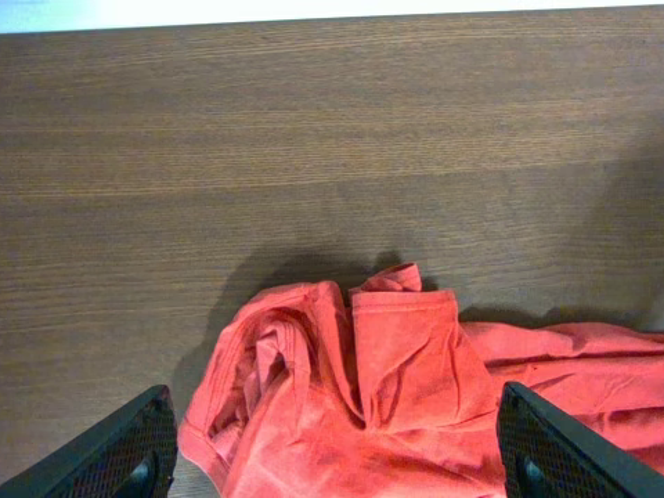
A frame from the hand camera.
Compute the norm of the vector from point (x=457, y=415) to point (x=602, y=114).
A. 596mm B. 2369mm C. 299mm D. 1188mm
C
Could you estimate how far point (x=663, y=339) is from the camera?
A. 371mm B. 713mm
A
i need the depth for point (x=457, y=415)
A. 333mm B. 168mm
A
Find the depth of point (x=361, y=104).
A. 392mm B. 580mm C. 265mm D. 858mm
A
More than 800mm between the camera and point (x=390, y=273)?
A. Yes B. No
B
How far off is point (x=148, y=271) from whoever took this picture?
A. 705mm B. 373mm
B
